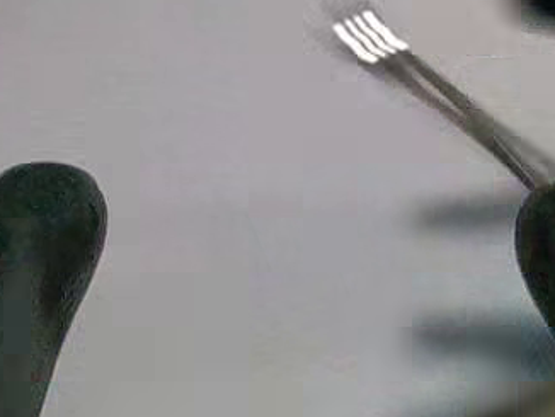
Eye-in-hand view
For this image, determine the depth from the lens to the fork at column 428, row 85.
about 29.0 centimetres

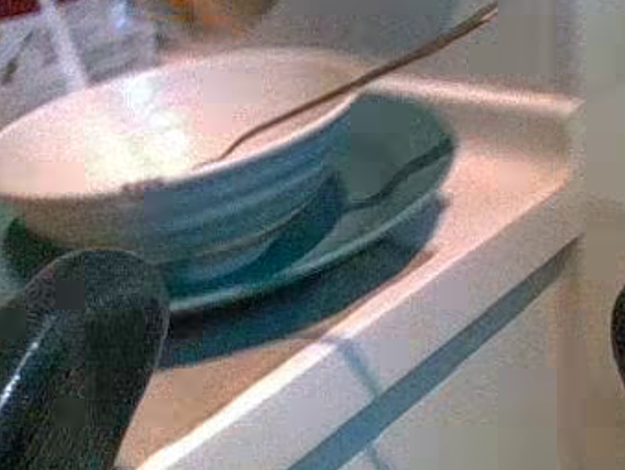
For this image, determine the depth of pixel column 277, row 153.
about 24.2 centimetres

